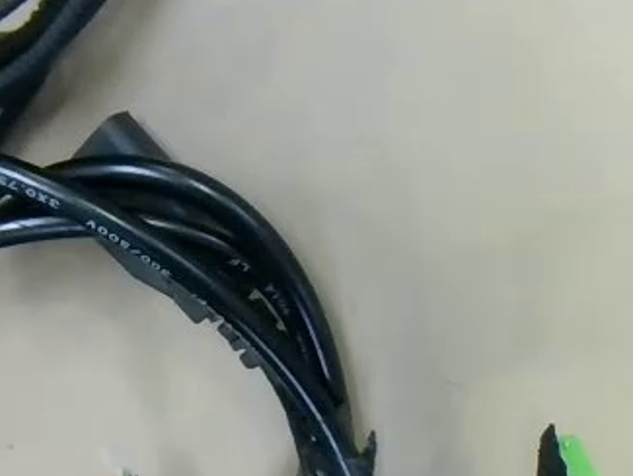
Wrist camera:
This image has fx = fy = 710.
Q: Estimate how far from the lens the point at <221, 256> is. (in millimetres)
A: 139 mm
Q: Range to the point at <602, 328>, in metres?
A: 0.162 m
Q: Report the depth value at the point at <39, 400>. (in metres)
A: 0.168 m
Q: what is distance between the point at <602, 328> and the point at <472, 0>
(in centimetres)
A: 8.4 cm
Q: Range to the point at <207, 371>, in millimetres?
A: 166 mm
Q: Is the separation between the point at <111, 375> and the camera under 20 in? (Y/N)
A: Y
